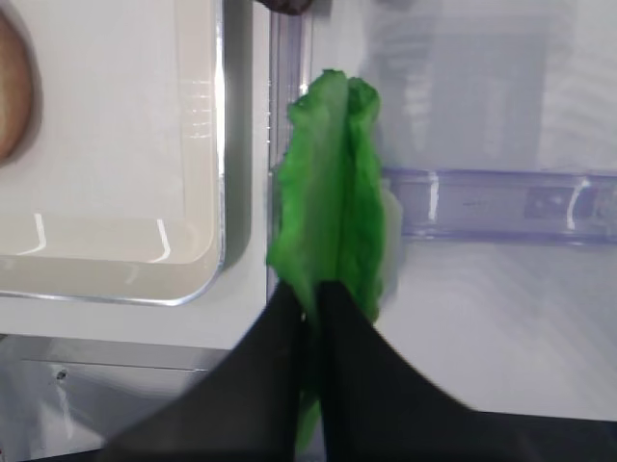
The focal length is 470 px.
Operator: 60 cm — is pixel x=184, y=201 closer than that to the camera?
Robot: yep
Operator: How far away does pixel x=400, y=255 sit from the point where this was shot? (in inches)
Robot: Roughly 9.2 in.
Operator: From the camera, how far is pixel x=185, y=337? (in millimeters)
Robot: 257 mm or so.
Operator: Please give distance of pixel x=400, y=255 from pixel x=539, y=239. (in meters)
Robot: Roughly 0.066 m in a straight line.
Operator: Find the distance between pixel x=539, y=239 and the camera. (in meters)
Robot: Around 0.227 m.
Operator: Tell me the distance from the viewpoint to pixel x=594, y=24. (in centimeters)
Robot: Approximately 20.0 cm.
